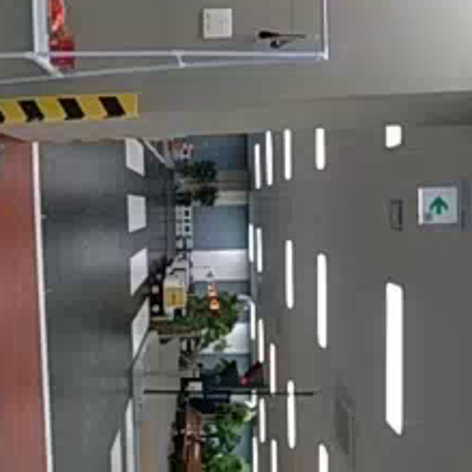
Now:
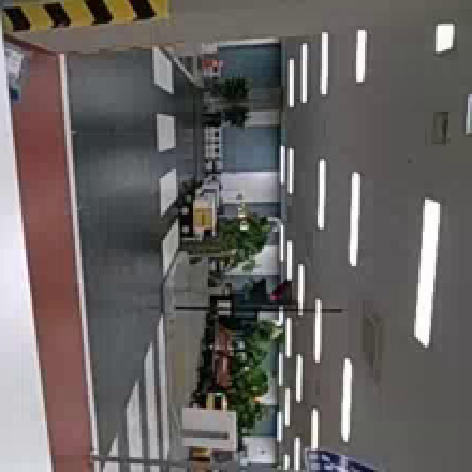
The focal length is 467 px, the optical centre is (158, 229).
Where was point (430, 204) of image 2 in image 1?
[392, 288]
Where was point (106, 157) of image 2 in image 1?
[76, 237]
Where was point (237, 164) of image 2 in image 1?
[207, 241]
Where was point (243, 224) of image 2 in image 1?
[213, 303]
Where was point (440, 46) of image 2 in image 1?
[390, 142]
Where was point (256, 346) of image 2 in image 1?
[229, 430]
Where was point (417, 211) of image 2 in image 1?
[381, 293]
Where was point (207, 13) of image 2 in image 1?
[173, 113]
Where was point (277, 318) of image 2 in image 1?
[250, 400]
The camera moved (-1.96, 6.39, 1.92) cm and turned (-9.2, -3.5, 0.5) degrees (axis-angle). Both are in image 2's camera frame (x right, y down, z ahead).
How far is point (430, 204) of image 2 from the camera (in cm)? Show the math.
Match in image 1: (392, 288)
Lens distortion: small
Without the rotation = (392, 288) rotated by (9.2, 3.5, -0.5) degrees = (427, 211)
Disparity in y = 211 - 204 = 7 px, too small to triangulate
Depth by eye: about 381.8 cm
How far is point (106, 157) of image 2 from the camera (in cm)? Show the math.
Match in image 1: (76, 237)
Lens distortion: small
Without the rotation = (76, 237) rotated by (9.2, 3.5, -0.5) degrees = (104, 162)
Disparity in y = 162 - 157 = 5 px, too small to triangulate
Depth by eye: about 402.5 cm
